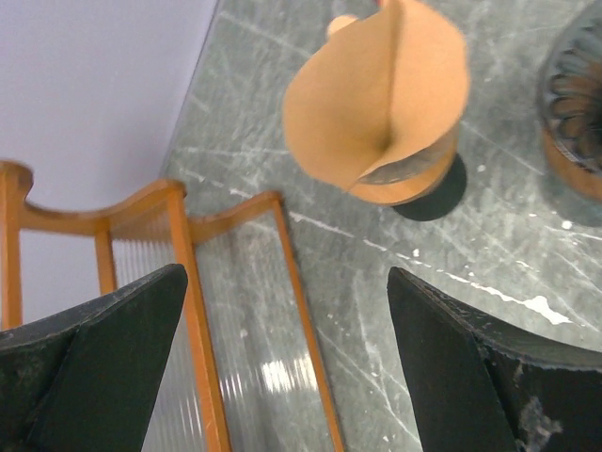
The camera is separated from the spot at (387, 201) by 285 mm.
The spot at (115, 93) lies at roughly 566 mm from the camera.
Seen from the camera, the spot at (333, 351) lies at a depth of 443 mm.
